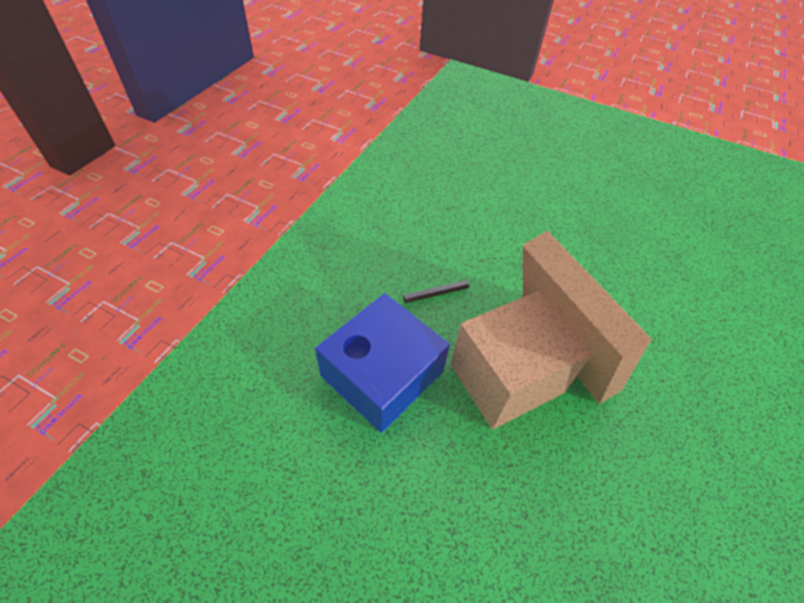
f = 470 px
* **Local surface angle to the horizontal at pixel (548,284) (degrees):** 74
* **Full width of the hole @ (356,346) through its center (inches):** 0.9
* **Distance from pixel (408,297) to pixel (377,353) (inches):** 3.8
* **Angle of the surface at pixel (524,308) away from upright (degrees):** 90
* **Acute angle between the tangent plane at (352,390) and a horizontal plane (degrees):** 89
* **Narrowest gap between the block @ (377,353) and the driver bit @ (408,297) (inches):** 1.1
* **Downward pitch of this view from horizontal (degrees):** 53
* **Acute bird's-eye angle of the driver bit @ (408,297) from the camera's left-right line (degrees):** 19
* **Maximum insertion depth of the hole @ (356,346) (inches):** 0.6
